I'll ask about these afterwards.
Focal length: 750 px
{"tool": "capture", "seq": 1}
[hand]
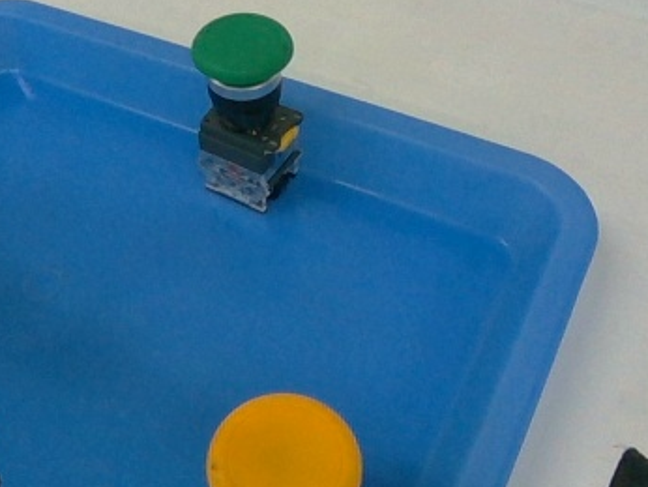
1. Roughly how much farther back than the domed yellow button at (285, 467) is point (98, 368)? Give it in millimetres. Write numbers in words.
ninety-eight millimetres
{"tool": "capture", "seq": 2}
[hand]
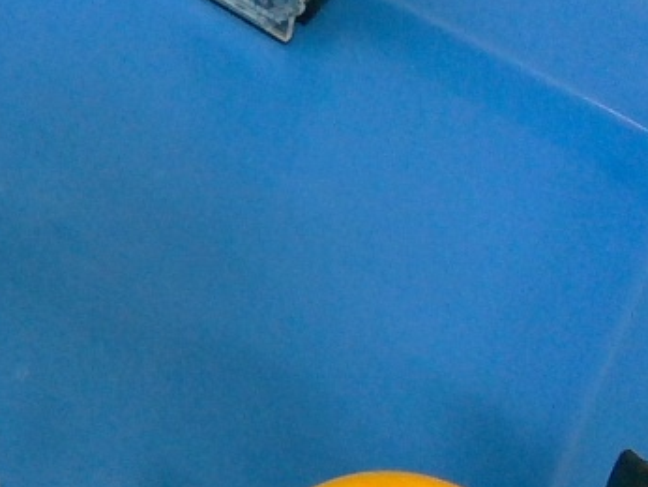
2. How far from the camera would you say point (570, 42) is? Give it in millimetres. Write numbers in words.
two hundred eight millimetres
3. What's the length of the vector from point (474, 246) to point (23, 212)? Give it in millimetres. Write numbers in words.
one hundred five millimetres
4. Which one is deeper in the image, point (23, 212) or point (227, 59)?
point (227, 59)
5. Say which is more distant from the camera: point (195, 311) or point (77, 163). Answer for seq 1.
point (77, 163)
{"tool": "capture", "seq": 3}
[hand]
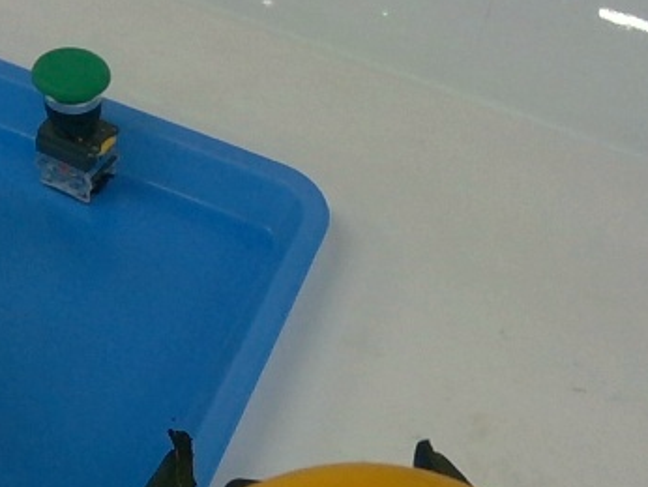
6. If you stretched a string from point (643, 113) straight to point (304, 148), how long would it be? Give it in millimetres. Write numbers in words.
two hundred thirty-nine millimetres
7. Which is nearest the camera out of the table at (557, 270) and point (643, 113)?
the table at (557, 270)
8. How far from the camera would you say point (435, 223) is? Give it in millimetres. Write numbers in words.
four hundred fifty-eight millimetres
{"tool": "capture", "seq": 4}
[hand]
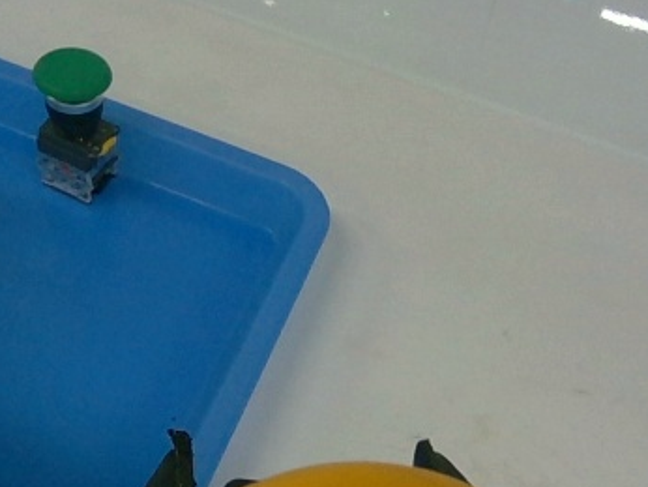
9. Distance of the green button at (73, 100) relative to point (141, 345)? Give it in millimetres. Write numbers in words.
one hundred twenty-two millimetres
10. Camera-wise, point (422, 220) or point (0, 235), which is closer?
point (0, 235)
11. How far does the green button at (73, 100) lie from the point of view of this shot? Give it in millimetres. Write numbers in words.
three hundred fifty-four millimetres
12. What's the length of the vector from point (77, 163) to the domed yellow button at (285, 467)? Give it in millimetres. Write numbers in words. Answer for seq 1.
two hundred twenty millimetres
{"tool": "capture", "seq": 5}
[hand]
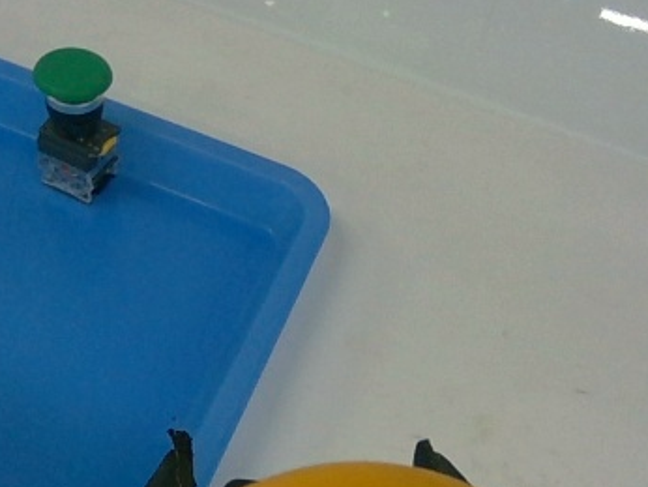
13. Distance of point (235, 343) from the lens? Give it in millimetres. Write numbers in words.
three hundred sixty-four millimetres
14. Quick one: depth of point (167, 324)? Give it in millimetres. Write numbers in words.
three hundred sixty-four millimetres
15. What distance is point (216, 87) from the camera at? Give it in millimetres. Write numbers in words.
five hundred two millimetres
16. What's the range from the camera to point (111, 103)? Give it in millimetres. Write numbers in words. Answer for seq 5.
four hundred sixteen millimetres
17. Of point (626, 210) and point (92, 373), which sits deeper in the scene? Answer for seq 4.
point (626, 210)
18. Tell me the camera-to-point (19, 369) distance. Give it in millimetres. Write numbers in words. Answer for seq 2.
one hundred forty-seven millimetres
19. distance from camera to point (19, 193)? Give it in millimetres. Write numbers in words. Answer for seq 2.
one hundred sixty-eight millimetres
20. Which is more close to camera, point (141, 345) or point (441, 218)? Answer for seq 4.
point (141, 345)
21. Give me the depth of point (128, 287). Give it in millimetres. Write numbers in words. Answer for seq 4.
three hundred seventy-three millimetres
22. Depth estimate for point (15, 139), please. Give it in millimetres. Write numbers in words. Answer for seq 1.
three hundred fifty-nine millimetres
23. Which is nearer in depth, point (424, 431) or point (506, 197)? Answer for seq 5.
point (424, 431)
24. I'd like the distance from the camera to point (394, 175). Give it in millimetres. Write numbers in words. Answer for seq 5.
four hundred seventy-nine millimetres
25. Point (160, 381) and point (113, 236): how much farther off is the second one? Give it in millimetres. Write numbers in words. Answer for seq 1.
forty-five millimetres
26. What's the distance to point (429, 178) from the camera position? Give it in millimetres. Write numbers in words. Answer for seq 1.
three hundred twenty-three millimetres
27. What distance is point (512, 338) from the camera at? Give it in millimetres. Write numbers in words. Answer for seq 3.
four hundred twelve millimetres
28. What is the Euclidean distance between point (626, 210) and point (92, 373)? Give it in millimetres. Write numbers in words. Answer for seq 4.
three hundred fifty-three millimetres
